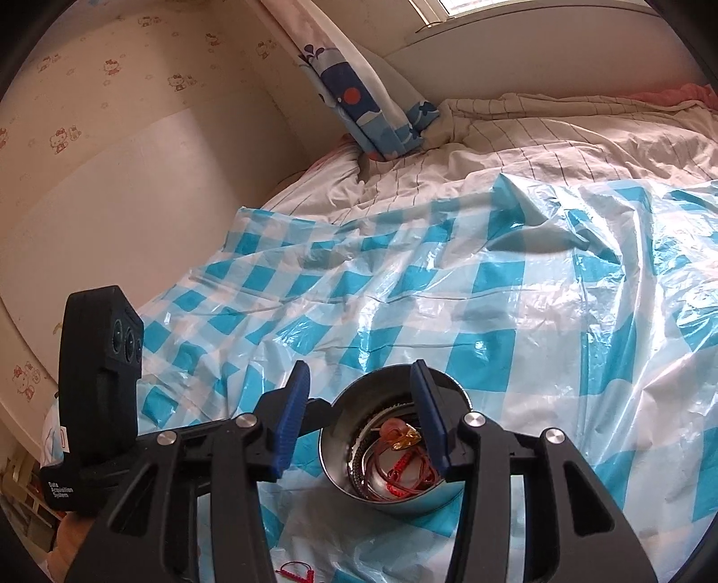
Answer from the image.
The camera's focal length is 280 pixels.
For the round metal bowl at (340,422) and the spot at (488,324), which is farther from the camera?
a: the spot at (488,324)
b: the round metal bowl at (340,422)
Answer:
a
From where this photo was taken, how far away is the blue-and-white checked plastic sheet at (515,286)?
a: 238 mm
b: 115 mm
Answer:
a
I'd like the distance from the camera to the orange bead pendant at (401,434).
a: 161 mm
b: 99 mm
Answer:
a
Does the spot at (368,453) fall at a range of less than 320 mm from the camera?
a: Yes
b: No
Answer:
a
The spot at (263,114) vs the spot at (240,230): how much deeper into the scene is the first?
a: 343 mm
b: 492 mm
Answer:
a
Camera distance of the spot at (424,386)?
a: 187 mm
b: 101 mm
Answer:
b
